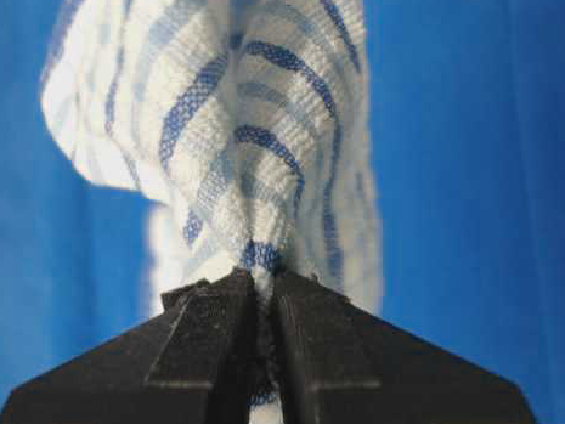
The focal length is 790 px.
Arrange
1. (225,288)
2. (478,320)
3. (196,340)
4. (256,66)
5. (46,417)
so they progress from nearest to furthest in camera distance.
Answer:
(46,417)
(196,340)
(225,288)
(256,66)
(478,320)

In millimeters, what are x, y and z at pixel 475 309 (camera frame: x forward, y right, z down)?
(490, 120, 60)

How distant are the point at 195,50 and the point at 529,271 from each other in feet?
1.281

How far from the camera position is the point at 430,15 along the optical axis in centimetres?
52.2

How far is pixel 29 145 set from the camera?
18.87 inches

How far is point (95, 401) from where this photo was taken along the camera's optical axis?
8.3 cm

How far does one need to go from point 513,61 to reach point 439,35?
51mm

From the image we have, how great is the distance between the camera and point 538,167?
1.674 feet

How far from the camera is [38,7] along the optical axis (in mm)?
495

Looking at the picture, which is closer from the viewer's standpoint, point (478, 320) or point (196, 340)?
point (196, 340)

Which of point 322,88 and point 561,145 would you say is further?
point 561,145

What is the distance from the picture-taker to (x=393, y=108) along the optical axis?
508 mm

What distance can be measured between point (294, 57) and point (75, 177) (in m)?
0.344

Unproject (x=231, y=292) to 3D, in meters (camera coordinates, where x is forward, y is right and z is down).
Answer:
(0.129, -0.008, 0.013)

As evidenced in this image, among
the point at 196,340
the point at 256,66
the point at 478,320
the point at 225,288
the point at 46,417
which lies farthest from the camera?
the point at 478,320

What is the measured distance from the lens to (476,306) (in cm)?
49.1

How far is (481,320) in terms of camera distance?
48.9 centimetres

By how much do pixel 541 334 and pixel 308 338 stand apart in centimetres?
42.0

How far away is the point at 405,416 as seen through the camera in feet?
0.264

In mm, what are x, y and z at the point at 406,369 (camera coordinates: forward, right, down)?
(92, 15, 19)

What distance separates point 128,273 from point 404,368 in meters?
0.394

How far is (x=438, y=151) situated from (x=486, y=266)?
79 millimetres

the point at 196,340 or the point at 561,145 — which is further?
the point at 561,145
